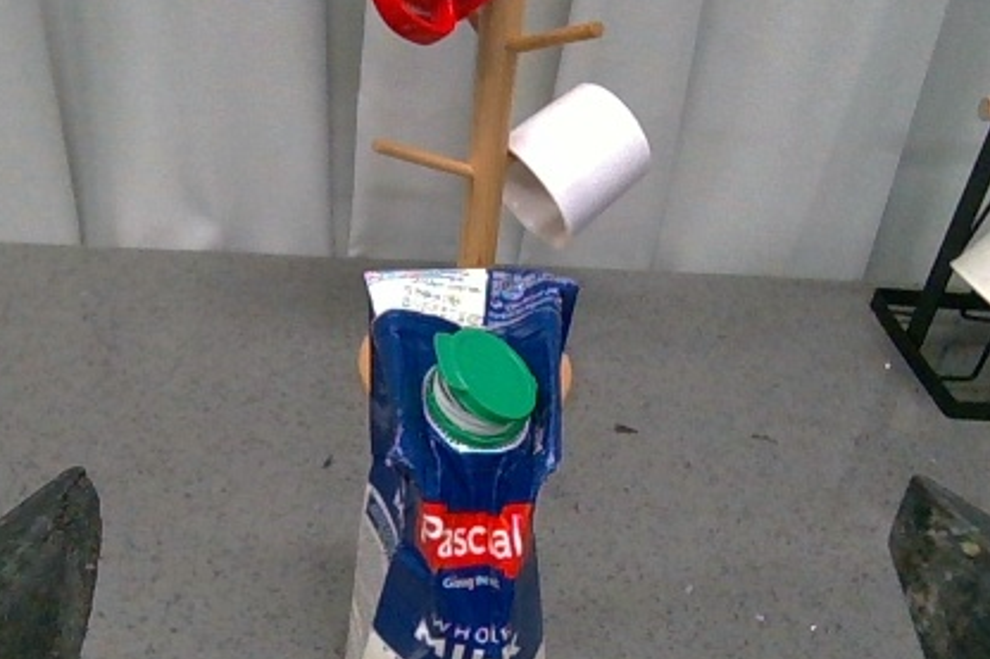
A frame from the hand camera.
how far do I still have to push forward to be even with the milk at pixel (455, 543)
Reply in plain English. The gripper's remaining advance to be level with the milk at pixel (455, 543) is 117 mm.
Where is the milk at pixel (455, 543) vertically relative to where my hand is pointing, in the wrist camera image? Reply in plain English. The vertical component of the milk at pixel (455, 543)'s offset from the gripper axis, in the wrist image, is 113 mm down.
